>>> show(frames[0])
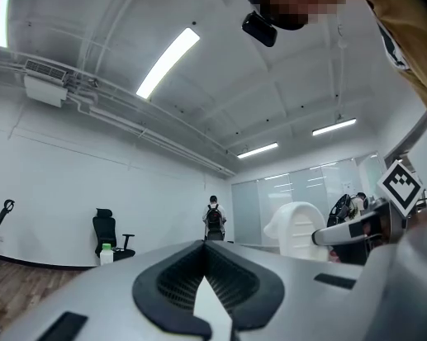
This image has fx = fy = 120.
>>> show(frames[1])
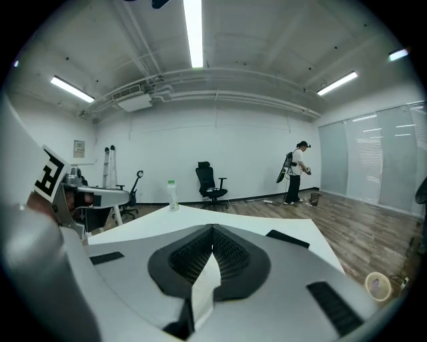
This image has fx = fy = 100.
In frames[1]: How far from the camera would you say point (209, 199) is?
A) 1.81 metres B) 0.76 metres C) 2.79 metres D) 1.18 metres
C
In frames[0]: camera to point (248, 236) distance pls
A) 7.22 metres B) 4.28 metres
B
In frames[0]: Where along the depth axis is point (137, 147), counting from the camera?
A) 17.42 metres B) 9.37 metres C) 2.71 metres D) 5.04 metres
C
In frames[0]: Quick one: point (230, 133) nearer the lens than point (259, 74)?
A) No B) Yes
A
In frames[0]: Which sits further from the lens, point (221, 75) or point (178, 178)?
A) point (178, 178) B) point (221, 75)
A
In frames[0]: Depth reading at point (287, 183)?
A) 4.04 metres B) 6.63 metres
A
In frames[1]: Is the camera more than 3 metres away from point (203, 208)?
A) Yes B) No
B
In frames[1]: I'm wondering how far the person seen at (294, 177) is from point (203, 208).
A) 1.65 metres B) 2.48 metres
B
